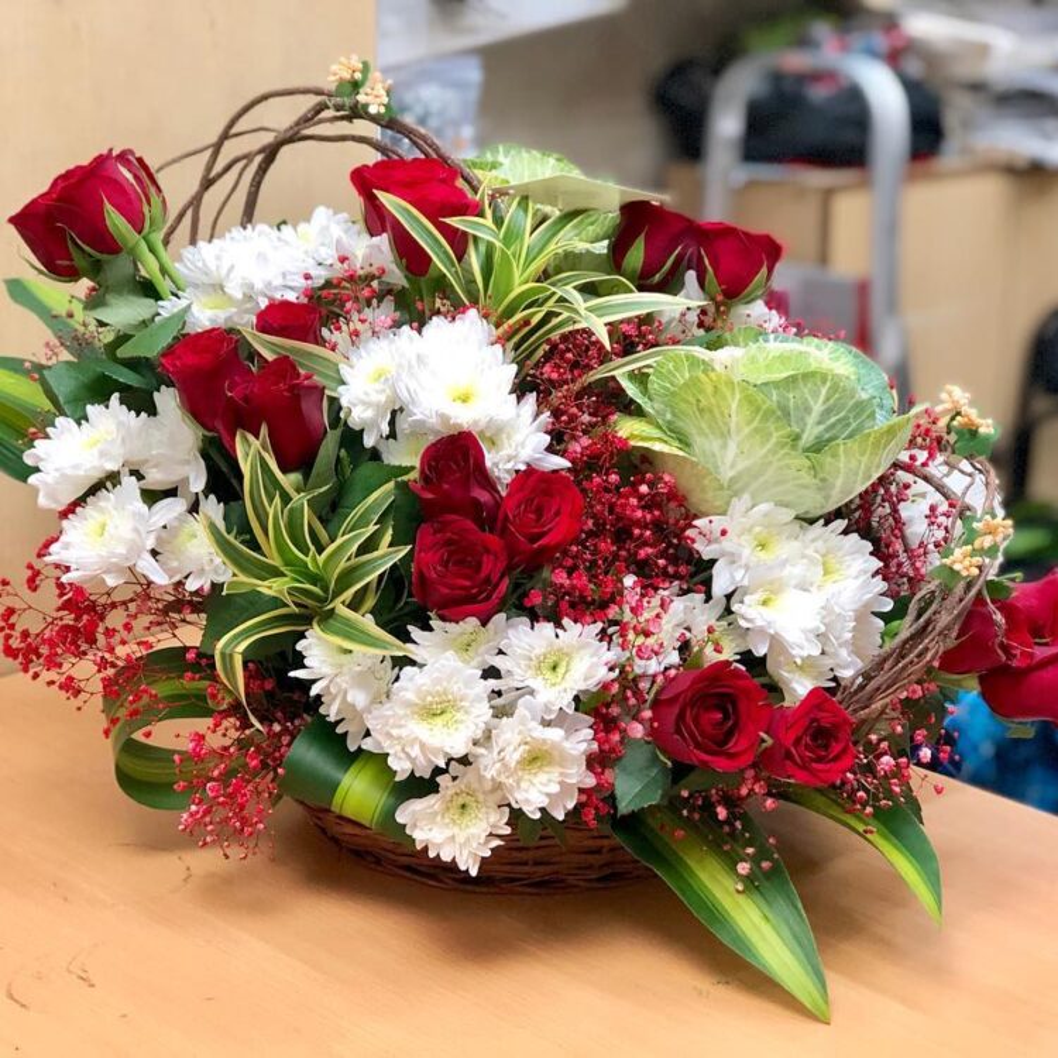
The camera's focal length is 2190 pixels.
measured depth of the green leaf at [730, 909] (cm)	118
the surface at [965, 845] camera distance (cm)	135
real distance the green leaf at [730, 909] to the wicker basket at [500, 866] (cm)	14
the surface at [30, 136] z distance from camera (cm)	153
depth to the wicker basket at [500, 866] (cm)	124
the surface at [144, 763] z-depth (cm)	131
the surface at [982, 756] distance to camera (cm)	176
